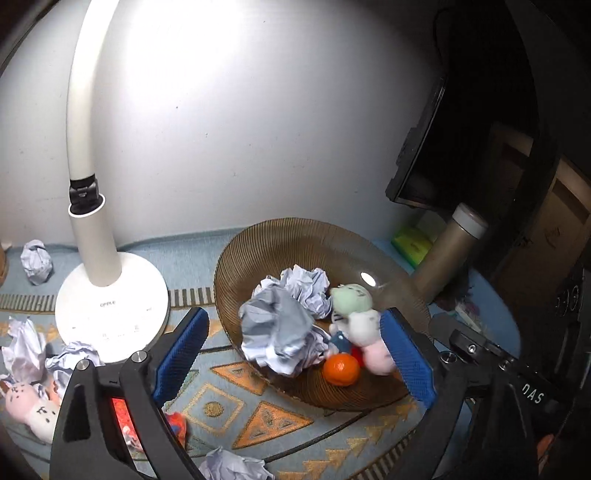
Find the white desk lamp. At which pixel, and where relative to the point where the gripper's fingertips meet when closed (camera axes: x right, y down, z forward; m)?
(111, 314), offset (-0.197, 0.039, 0.050)

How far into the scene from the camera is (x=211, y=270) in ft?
0.99

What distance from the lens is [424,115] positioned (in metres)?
0.21

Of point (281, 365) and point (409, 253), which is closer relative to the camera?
point (281, 365)

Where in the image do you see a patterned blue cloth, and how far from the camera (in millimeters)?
(236, 403), 179 millimeters

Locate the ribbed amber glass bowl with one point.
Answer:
(259,236)

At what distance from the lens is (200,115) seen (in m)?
0.21

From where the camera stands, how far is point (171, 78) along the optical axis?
167 millimetres

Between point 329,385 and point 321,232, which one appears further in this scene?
point 321,232

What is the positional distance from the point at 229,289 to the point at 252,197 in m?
0.14

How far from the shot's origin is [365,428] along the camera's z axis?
18.2 centimetres

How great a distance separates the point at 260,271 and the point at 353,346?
0.488ft

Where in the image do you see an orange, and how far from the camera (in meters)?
(341, 369), 0.195 meters

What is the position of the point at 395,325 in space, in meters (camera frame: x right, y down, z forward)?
(0.047, 0.036, 0.093)

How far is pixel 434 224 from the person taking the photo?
1.601ft

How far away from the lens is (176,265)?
11.21 inches

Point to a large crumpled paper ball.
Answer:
(277, 336)

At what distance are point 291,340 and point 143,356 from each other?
0.12 metres

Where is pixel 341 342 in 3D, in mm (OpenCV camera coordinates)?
(51, 102, 223)

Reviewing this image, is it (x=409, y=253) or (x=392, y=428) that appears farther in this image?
(x=409, y=253)

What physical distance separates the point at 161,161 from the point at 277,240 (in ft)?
0.61

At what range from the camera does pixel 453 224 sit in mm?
311
